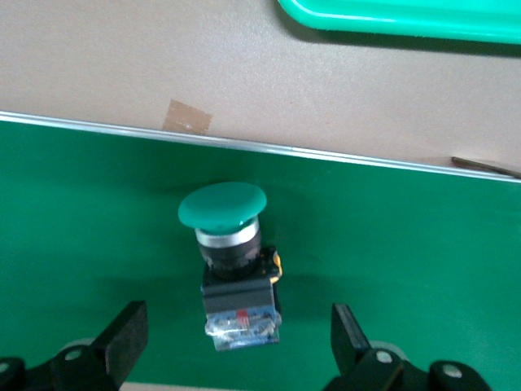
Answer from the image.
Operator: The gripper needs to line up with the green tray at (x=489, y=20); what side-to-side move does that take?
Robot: Right 150 mm
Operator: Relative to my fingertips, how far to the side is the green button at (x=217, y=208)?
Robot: Left 10 mm
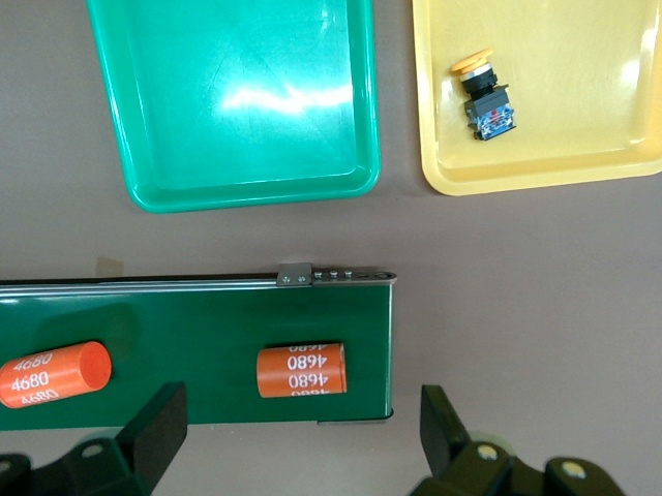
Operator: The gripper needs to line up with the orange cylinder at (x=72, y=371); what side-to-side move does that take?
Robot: Left 227 mm
